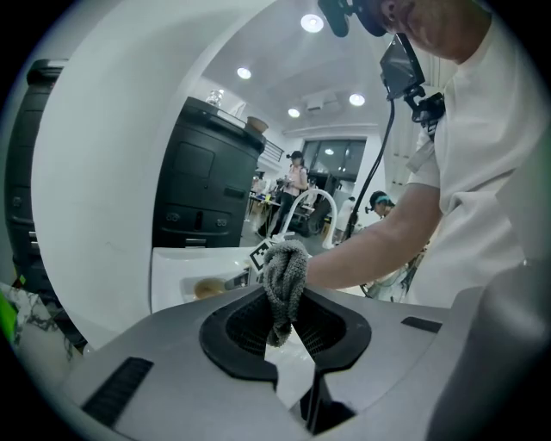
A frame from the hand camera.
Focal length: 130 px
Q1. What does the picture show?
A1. A fisheye view of a bright white room shows a gripper at a grey cloth, with a person in a white shirt close by and other people in the background.

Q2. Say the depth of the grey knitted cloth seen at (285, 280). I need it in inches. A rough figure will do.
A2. 3

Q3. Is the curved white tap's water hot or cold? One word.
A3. Unknown

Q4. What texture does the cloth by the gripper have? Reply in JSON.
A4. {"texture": "knitted"}

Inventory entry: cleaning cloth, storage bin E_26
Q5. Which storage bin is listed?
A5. The listed storage bin is E_26.

